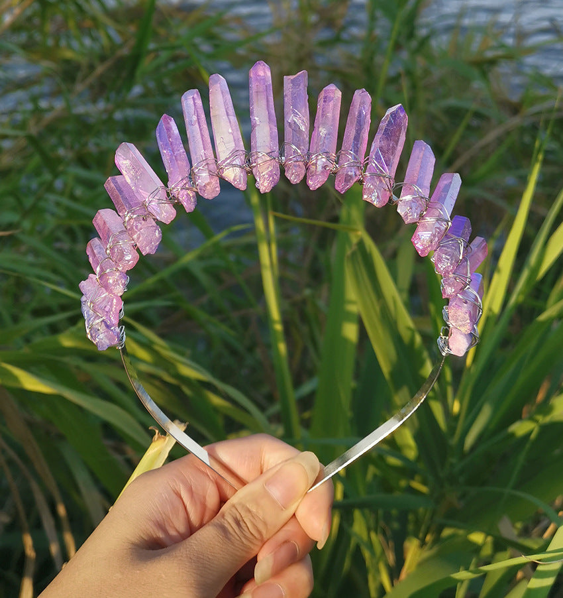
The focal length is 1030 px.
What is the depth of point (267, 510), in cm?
36.6
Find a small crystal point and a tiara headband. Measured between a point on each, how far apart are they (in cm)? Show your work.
Small crystal point: at (263, 128), depth: about 37.3 cm
Tiara headband: at (264, 167), depth: about 37.9 cm
Offset in the image plane: about 1.3 cm
Depth offset = 37.9 - 37.3 = 0.6 cm
Straight-line distance = sqrt(offset in the image plane^2 + depth offset^2) = sqrt(1.3^2 + 0.6^2) = 1.4 cm
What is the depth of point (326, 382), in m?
0.43
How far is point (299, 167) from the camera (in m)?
0.38
